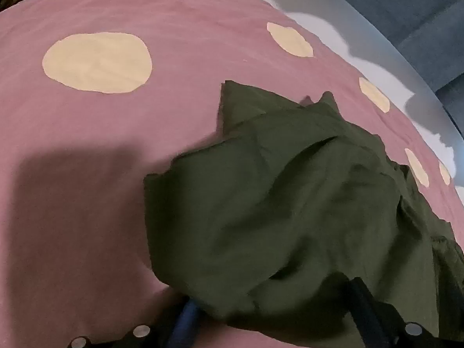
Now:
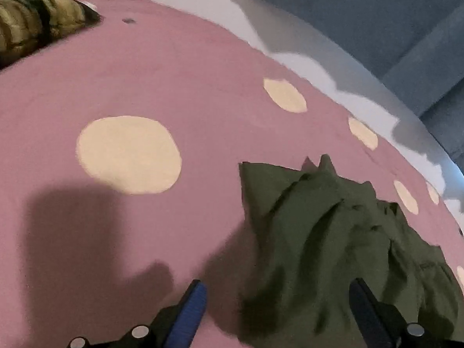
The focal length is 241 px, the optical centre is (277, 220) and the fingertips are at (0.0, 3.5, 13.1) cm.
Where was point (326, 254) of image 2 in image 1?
[316, 177]
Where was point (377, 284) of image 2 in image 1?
[382, 238]
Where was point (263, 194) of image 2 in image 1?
[244, 109]
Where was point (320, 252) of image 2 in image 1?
[308, 172]
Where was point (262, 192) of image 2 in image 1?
[243, 107]
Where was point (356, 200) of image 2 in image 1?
[362, 141]
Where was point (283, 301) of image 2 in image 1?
[234, 209]
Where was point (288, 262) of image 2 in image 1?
[260, 174]
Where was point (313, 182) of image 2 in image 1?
[310, 109]
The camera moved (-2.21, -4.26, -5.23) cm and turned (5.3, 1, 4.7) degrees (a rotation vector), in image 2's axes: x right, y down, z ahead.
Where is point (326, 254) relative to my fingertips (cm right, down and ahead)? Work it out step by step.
Same point in image 1: (316, 177)
Lens distortion: small
Without the rotation = (316, 177) rotated by (-5.3, -1, -4.7) degrees = (309, 197)
Disparity in y = 197 - 254 = -57 px
Pixels from centre = 197 - 220 = -23 px
Depth = (focal length * move down - pixels from centre * move ahead) / disparity = (241 * (-4.26) - (-23) * (-5.23)) / (-57) = (-1026.66 - 120.29) / (-57) = -1146.95 / (-57) = 20.1 cm
Right of the camera = (x - centre x) * depth / focal length = (326 - 277) * 20.1 / 241 = 4.1 cm
Down from the camera = (y - centre y) * depth / focal length = (254 - 220) * 20.1 / 241 = 2.8 cm
From the fingertips = (right, down, depth) - fingertips = (4.1, 2.8, 20.1) - (0.0, 3.5, 13.1) = (4.1, -0.7, 7.0) cm
Would closing now pinch that exact spot? no
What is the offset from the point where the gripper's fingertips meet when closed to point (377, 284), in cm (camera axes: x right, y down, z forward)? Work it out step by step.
Same point in image 1: (382, 238)
Lens distortion: too large to triangulate
Estimated depth: about 22.5 cm
Right of the camera: about 10.3 cm
Down from the camera: about 6.5 cm
From the fingertips = (right, down, depth) - fingertips = (10.3, 6.5, 22.5) - (0.0, 3.5, 13.1) = (10.3, 3.0, 9.4) cm
Would closing now pinch that exact spot? no
